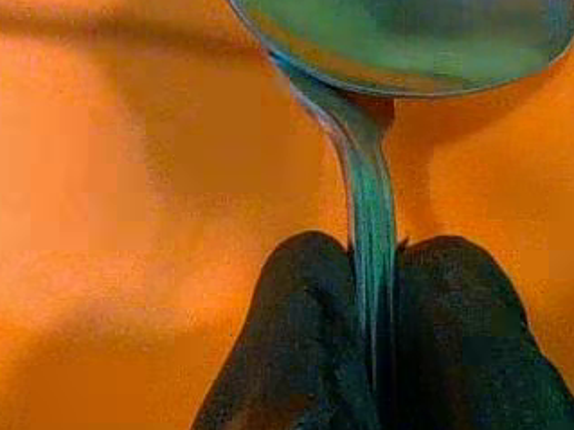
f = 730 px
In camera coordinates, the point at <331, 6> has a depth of 119 mm.
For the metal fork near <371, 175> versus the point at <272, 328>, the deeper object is the metal fork near <371, 175>.
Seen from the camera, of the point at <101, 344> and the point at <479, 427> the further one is the point at <101, 344>.
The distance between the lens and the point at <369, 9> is 120 mm.
